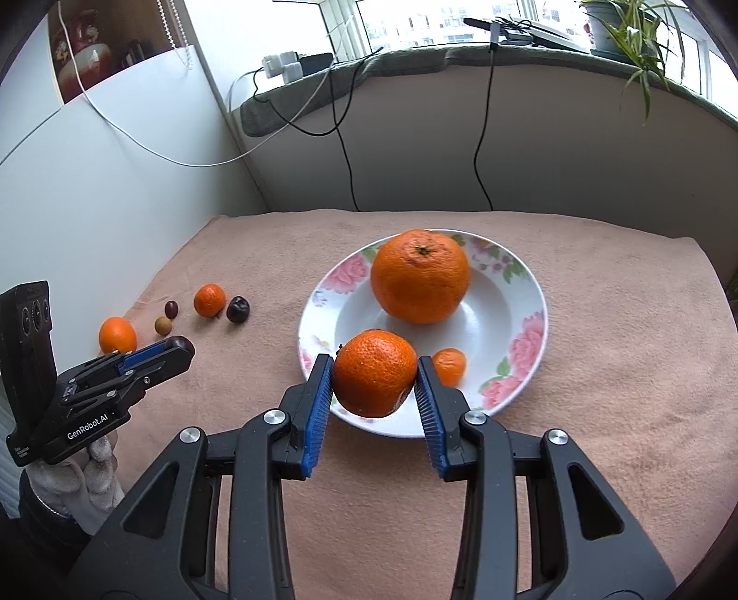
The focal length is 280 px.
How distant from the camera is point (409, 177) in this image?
1.429ft

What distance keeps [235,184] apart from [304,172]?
0.557ft

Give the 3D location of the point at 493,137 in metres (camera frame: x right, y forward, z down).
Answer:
(0.175, 0.334, -0.220)

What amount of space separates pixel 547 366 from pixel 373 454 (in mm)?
131

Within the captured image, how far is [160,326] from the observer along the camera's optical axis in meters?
0.289

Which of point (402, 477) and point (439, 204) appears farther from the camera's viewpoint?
point (439, 204)

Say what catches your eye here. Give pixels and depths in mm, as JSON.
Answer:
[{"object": "kumquat", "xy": [450, 365], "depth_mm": 163}, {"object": "floral plate", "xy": [525, 295], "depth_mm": 179}, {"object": "tangerine", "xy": [374, 379], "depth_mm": 98}]

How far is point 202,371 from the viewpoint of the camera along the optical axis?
0.784ft

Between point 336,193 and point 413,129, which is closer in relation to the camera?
point 413,129

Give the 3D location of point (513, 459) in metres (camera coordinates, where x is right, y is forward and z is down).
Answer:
(0.036, 0.056, 0.042)

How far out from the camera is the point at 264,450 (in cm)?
6.2

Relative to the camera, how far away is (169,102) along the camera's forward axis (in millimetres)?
339

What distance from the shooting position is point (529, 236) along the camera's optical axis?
0.252 metres

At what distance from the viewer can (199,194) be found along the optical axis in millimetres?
465

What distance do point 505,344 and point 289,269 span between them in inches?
9.38

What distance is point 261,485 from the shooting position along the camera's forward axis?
50 millimetres

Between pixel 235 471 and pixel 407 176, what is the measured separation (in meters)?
0.456

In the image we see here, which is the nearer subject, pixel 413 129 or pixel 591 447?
pixel 591 447
